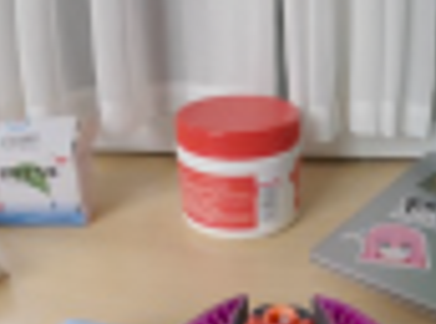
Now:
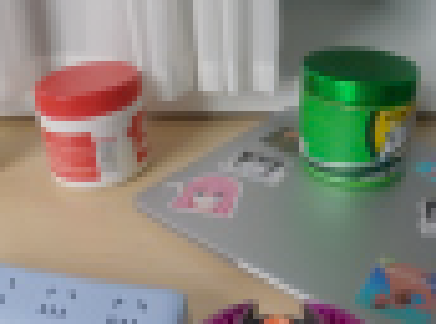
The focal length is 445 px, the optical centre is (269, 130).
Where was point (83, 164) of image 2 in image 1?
[239, 210]
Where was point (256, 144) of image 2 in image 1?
[415, 190]
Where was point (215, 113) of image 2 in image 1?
[349, 157]
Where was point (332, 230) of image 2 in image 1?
out of view
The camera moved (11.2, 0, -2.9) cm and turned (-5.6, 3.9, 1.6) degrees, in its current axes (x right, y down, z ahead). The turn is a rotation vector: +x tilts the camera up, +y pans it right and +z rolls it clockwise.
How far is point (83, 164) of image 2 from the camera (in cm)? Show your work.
Same point in image 1: (239, 210)
Lens distortion: too large to triangulate
Depth by eye ≈ 34.6 cm
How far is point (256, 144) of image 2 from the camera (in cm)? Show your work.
Same point in image 1: (415, 190)
Lens distortion: too large to triangulate
Depth by eye ≈ 39.6 cm
